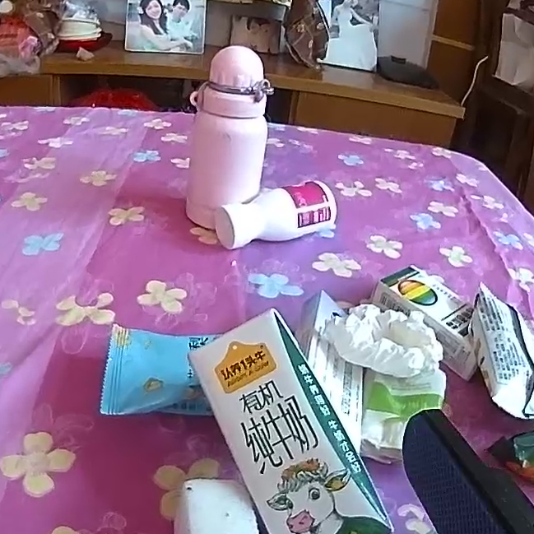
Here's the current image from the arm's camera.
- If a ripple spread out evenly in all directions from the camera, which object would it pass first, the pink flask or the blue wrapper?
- The blue wrapper.
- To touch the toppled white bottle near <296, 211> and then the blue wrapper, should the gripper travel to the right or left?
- Left.
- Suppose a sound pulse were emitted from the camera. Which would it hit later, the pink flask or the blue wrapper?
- The pink flask.
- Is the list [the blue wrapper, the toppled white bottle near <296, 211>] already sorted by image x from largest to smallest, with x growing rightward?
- No.
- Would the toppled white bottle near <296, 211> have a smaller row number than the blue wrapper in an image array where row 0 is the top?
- Yes.
